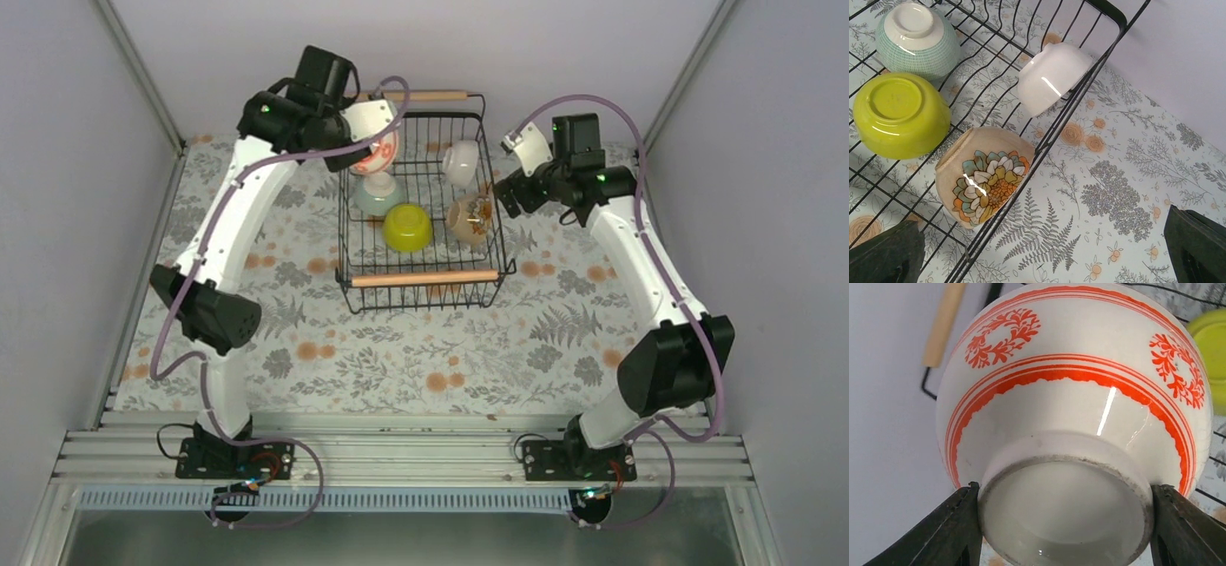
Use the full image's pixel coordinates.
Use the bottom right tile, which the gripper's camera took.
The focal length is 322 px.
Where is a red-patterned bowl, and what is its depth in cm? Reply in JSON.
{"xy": [1069, 395], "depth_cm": 8.8}
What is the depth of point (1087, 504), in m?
0.09
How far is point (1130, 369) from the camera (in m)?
0.09
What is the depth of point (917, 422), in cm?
44.8
